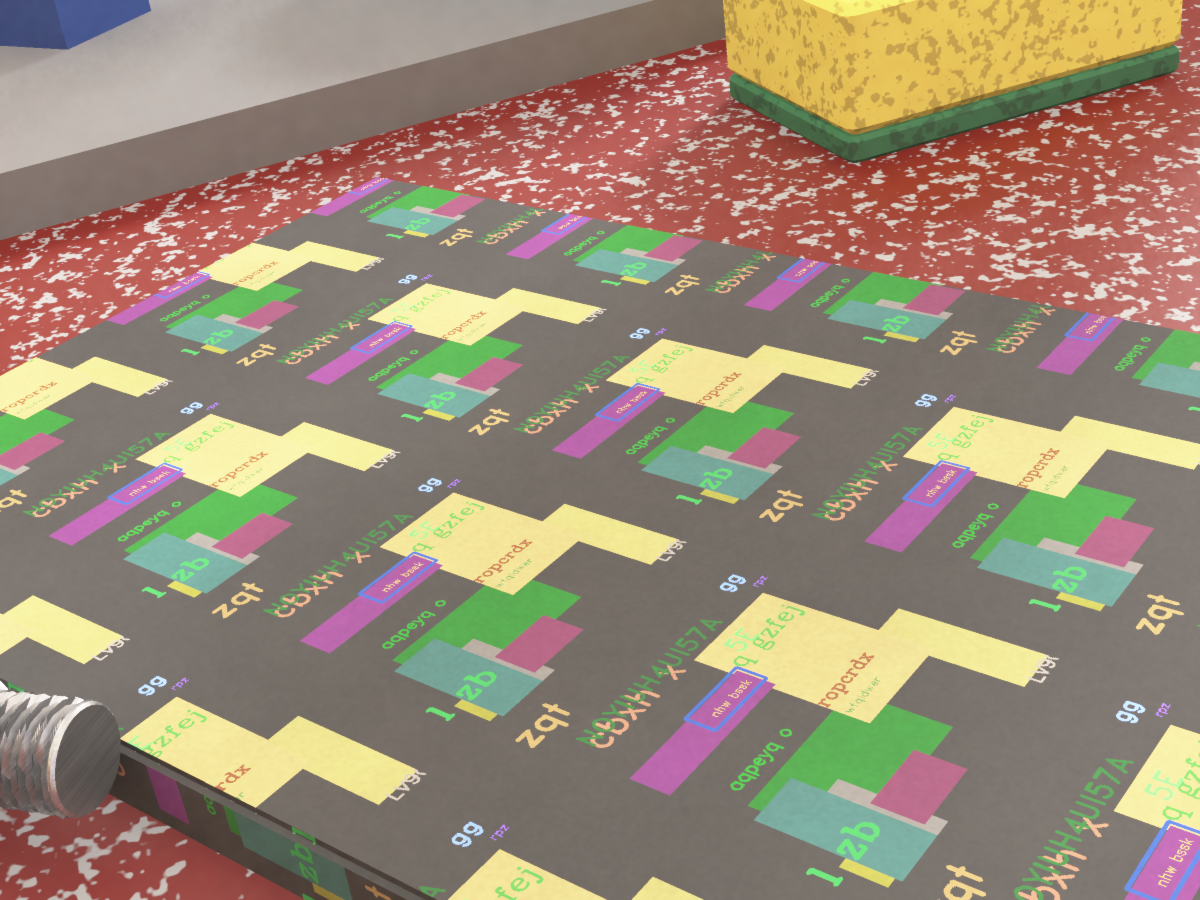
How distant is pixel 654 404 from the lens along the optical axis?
26.4 cm

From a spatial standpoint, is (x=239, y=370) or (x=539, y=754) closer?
(x=539, y=754)

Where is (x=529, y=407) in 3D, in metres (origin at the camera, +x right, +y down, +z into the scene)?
(-0.011, -0.007, 0.267)

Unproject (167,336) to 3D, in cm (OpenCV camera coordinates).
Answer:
(-7.8, -2.0, 30.5)

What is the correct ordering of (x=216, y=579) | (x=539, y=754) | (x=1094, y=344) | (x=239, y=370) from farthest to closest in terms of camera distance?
(x=239, y=370)
(x=1094, y=344)
(x=216, y=579)
(x=539, y=754)

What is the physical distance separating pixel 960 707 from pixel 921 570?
0.027 m

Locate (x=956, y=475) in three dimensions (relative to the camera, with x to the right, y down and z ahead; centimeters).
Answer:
(4.9, 0.4, 23.7)

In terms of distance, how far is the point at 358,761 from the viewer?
198 mm

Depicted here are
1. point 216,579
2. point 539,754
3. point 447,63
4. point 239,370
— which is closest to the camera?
point 539,754

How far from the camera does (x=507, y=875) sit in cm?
18.0

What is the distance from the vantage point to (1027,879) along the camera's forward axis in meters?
0.171

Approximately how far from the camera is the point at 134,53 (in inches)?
17.70

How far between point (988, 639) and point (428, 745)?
68 mm

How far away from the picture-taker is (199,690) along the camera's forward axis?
0.701 ft

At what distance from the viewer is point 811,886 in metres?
0.174

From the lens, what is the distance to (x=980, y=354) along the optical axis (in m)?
0.266

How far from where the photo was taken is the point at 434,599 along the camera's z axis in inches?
8.86

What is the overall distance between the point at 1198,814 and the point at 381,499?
122 millimetres

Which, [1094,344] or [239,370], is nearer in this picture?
[1094,344]

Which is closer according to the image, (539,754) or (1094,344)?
(539,754)

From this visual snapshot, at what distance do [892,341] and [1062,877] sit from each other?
118 millimetres

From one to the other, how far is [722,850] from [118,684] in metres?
0.084
